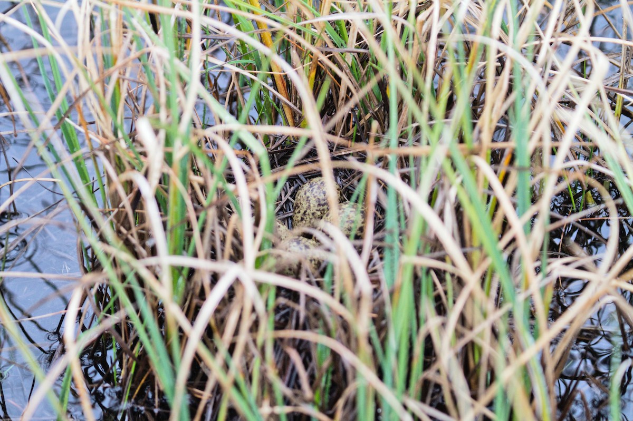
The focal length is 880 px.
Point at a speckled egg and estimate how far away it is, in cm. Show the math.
Location: (312, 203)
Edges: (295, 227), (325, 180)
Apparent size = √((325 − 295)² + (227 − 180)²) = 56 px
Physical size ≈ 4.7 cm
Depth = focal length × physical size ÷ apparent size = 880 × 4.7 ÷ 56 = 73.9 cm
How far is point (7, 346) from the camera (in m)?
0.665
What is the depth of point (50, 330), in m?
0.683
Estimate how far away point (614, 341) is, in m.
0.661
